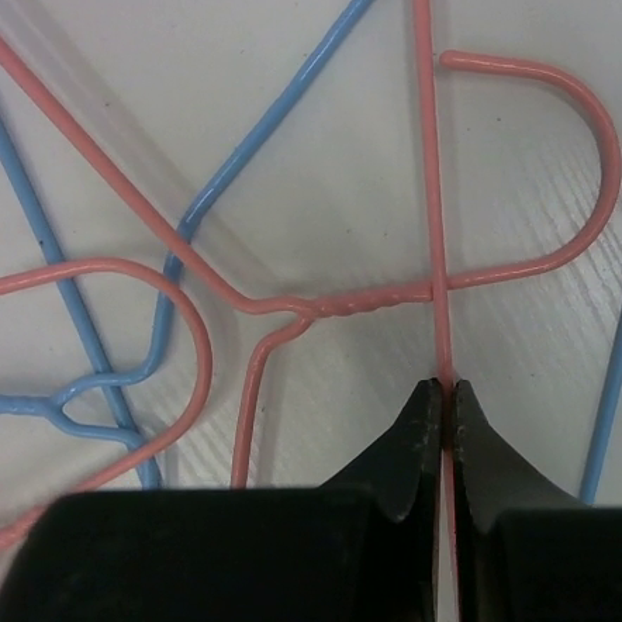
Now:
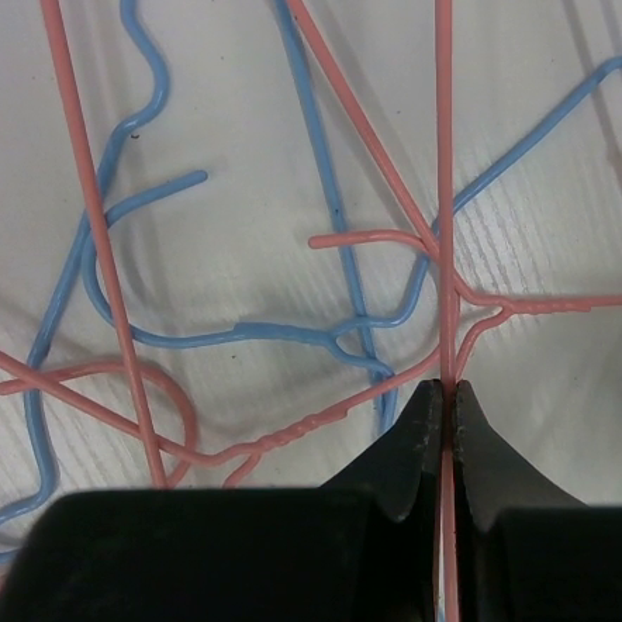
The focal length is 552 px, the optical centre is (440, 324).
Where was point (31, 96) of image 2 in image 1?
out of view
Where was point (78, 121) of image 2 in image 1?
out of view
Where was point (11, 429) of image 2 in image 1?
out of view
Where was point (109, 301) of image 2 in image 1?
out of view
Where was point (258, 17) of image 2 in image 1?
out of view
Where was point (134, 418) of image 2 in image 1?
out of view
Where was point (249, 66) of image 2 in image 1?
out of view
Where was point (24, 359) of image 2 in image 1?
out of view
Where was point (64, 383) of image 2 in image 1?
out of view
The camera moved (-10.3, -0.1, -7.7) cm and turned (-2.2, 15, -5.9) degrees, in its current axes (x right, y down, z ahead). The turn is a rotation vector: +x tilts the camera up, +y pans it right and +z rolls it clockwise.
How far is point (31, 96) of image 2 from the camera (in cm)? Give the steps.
Same point in image 1: out of view, so can't triangulate
Depth ≈ 16.8 cm
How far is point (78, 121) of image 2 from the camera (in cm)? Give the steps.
Same point in image 1: out of view, so can't triangulate
Depth ≈ 17.1 cm
